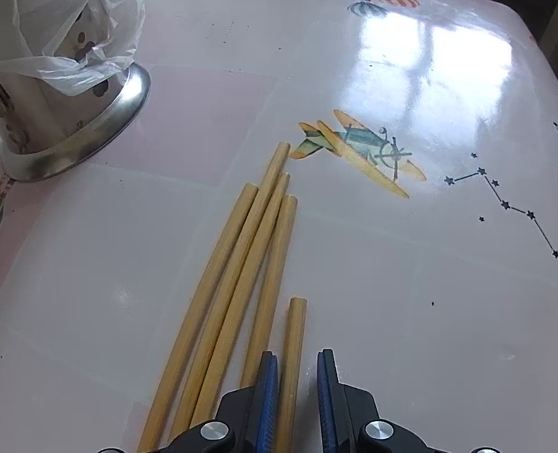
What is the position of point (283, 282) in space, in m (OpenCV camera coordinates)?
(0.002, 0.023, 0.140)

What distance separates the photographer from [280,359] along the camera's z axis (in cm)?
12.3

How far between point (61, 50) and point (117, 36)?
4.0 centimetres

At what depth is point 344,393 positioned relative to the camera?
0.270ft

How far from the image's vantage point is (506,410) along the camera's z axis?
10.7 cm

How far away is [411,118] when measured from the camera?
0.637 ft

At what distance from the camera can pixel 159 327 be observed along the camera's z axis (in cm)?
13.0

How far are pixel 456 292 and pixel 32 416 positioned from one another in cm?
19.6

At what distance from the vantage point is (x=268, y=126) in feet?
0.617

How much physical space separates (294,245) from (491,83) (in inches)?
8.49

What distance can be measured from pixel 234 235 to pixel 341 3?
275 millimetres

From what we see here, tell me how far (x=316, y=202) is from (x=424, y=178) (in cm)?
5.9

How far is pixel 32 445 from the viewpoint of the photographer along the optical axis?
0.101 metres

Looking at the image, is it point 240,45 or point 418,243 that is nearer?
point 418,243

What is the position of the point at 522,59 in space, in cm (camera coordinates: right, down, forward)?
(23.6, -18.1, 26.1)

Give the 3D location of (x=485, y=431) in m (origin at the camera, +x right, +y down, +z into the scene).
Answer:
(0.082, 0.079, 0.103)

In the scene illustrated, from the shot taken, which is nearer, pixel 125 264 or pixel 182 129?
pixel 125 264

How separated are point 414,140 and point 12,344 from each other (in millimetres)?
235

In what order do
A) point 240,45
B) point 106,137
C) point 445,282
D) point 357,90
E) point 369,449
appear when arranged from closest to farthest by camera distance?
point 369,449, point 445,282, point 106,137, point 357,90, point 240,45

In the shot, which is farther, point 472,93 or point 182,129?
point 472,93

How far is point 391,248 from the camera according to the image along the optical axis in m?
0.148

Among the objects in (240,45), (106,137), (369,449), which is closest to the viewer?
(369,449)

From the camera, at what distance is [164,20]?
0.898 feet
